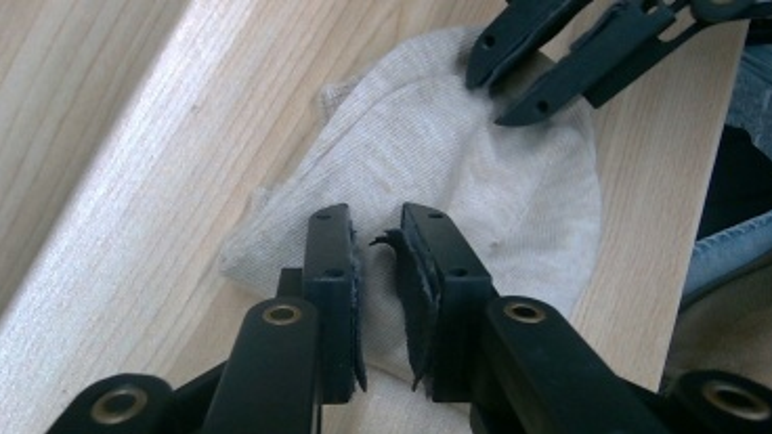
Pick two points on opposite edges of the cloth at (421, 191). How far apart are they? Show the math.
Real size ≈ 7.8 cm
Edges: (322, 130), (581, 291)
Size in pixels = √((581 − 322)² + (291 − 130)²) = 305 px
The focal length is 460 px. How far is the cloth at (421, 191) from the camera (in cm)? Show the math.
Distance from the camera = focal length × real size ÷ size in pixels = 460 × 7.8 ÷ 305 = 11.8 cm
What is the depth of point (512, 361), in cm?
6.3
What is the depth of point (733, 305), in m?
0.200
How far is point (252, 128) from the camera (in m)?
0.130
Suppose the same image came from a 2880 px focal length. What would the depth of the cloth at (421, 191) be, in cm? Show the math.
Distance from the camera = focal length × real size ÷ size in pixels = 2880 × 7.8 ÷ 305 = 73.7 cm
